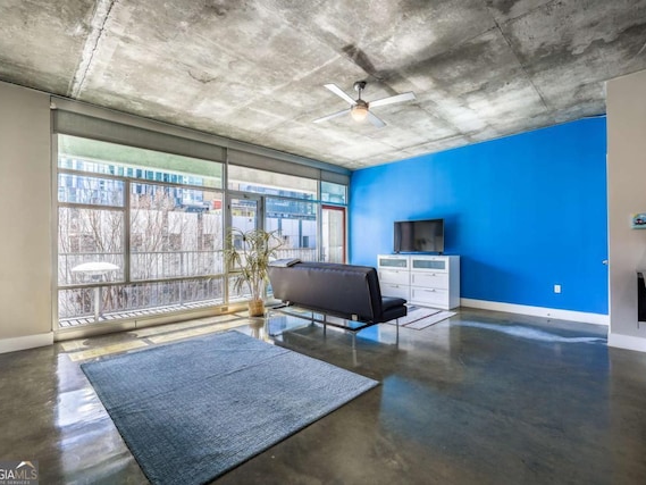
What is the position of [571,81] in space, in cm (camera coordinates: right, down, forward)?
(283, -183, 350)

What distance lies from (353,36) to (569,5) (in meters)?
1.66

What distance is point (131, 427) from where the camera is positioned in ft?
6.90

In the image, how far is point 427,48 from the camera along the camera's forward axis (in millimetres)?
2899

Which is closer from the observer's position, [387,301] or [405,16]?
[405,16]

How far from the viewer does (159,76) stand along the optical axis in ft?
11.3

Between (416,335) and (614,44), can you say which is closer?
(614,44)

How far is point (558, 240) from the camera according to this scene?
4846mm

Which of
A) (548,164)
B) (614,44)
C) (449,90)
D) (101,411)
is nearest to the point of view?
(101,411)

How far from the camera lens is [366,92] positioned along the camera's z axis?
12.4 ft

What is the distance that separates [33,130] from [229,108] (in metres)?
2.29

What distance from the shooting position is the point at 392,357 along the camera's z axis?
131 inches

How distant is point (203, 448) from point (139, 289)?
3.58 metres

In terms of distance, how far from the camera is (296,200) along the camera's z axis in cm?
682

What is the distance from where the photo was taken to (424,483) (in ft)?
5.16

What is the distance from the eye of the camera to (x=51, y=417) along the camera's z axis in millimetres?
2253

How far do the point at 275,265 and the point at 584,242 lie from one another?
463cm

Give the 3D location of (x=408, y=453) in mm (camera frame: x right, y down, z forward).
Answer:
(494, 1222, 1800)

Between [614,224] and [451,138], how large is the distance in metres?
2.78

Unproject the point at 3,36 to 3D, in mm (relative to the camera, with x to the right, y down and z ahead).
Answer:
(-2767, -1783, 2776)

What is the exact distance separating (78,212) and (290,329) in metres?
3.25

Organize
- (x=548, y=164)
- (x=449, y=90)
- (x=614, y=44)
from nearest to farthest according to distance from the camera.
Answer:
(x=614, y=44) → (x=449, y=90) → (x=548, y=164)

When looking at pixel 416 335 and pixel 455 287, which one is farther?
pixel 455 287
